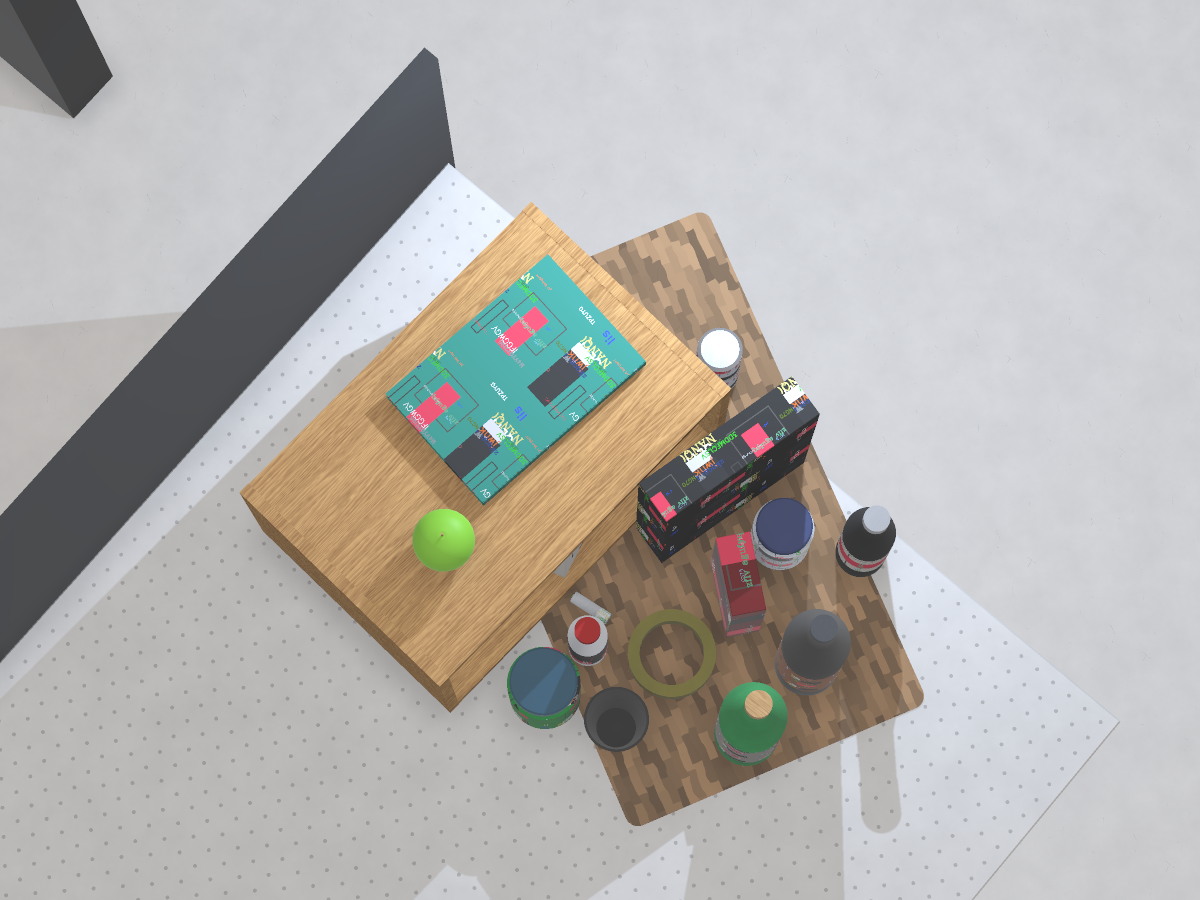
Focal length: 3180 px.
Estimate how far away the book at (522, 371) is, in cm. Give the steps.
True size ≈ 24.2 cm
Endpoints: (434, 449), (596, 308)
Apparent size = √((596 - 434)² + (449 - 308)²) = 215 px
Distance from the camera = focal length × true size / apparent size = 3180 × 24.2 / 215 = 357.9 cm
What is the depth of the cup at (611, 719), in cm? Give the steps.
True size ≈ 7.4 cm
Endpoints: (584, 719), (648, 719)
Apparent size = 648 - 584 = 64 px
Distance from the camera = focal length × true size / apparent size = 3180 × 7.4 / 64 = 367.7 cm
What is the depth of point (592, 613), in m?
3.761
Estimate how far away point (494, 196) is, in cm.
459.3
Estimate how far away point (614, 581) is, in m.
3.781
